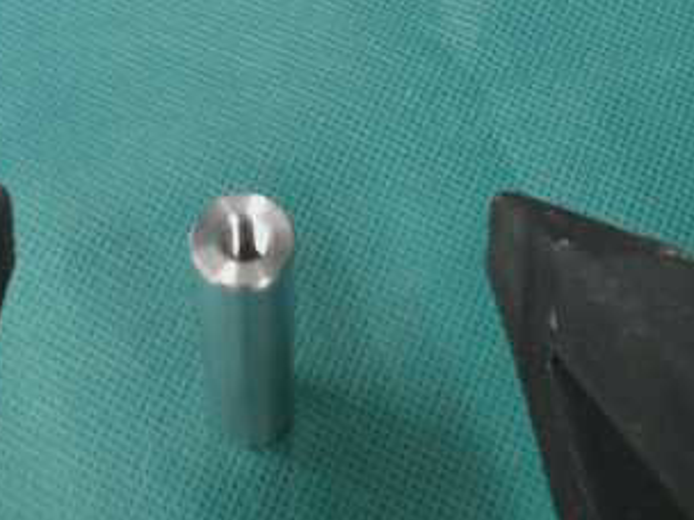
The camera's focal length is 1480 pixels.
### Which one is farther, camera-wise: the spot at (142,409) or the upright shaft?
The spot at (142,409), I'd say.

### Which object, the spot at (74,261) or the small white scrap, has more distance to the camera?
I can't see the small white scrap here.

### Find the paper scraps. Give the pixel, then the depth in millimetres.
No paper scraps in view, so I can't say.

